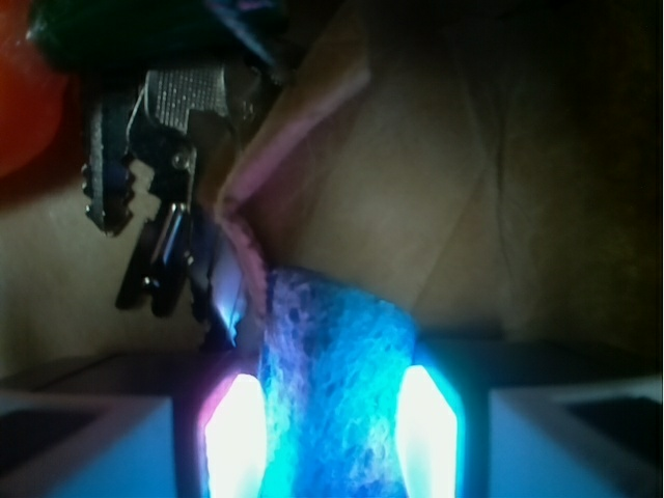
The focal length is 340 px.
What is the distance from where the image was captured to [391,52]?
0.067 meters

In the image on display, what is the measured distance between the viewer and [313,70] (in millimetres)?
63

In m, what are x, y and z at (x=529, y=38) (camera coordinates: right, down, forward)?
(0.048, -0.048, 0.071)

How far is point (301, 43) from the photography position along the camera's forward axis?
0.062 meters

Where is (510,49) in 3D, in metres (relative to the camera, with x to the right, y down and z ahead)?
(0.044, -0.046, 0.072)

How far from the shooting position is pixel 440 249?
7.5cm

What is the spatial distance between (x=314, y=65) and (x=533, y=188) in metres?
0.056

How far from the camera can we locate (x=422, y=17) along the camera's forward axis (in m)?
0.068

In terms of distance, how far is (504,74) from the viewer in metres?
0.073

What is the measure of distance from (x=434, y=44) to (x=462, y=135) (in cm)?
2.0

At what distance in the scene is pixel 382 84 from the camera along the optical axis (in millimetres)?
68

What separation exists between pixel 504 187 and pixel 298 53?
0.176 ft

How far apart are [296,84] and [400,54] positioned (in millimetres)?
23

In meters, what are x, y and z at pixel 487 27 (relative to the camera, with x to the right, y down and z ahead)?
(0.038, -0.050, 0.071)

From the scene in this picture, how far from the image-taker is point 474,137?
0.074 meters

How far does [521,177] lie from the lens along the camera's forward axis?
0.251 feet
